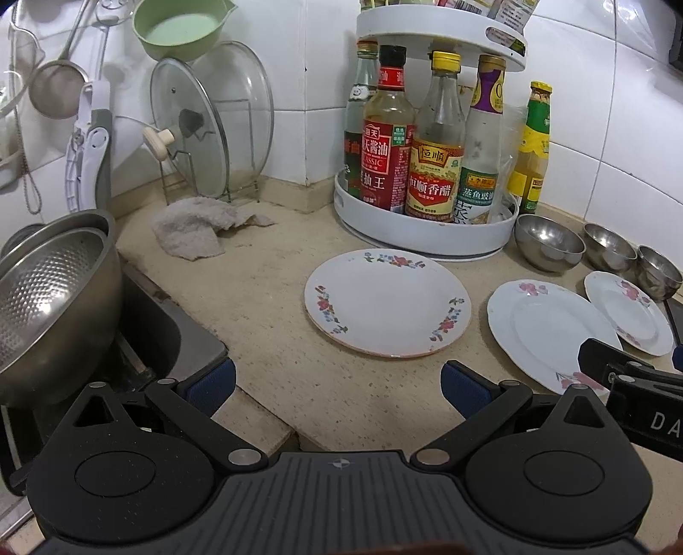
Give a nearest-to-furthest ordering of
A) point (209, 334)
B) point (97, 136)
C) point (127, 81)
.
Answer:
point (209, 334) < point (97, 136) < point (127, 81)

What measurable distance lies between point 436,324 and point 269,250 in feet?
0.777

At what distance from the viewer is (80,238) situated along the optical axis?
30.3 centimetres

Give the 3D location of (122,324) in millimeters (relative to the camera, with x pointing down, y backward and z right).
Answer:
(41, -302, -248)

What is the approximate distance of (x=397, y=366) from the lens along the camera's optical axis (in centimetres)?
26.6

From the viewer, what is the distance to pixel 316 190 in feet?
1.663

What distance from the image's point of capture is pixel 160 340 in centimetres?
28.1

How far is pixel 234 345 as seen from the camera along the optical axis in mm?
281

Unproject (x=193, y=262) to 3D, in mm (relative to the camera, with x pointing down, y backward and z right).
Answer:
(-34, -394, -196)

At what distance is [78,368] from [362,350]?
0.857 feet

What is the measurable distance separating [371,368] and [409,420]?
0.059 metres

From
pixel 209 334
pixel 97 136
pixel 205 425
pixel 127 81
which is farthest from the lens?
pixel 127 81

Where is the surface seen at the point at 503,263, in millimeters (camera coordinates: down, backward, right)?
(-34, -407, 230)

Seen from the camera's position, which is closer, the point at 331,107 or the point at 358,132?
the point at 358,132

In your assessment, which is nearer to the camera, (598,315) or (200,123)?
(598,315)

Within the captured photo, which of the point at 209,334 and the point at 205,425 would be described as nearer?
the point at 205,425

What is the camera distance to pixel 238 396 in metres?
0.237

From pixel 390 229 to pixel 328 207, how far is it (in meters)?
0.172

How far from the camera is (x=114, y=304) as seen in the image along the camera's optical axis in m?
0.261

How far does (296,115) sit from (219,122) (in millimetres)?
129

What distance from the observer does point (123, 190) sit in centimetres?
51.2

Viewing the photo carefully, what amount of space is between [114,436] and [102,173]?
0.486 m

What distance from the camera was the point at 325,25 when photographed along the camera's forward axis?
36.8 centimetres
